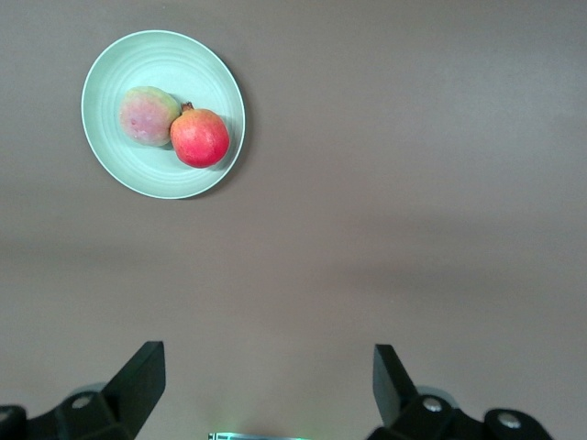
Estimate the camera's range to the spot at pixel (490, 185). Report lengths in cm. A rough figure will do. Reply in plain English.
The spot at pixel (490, 185) sits about 54 cm away.
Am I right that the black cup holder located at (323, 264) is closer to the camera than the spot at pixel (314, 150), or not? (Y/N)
I can't find the black cup holder in this picture.
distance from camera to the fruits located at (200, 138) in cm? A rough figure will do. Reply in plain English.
Looks like 45 cm.
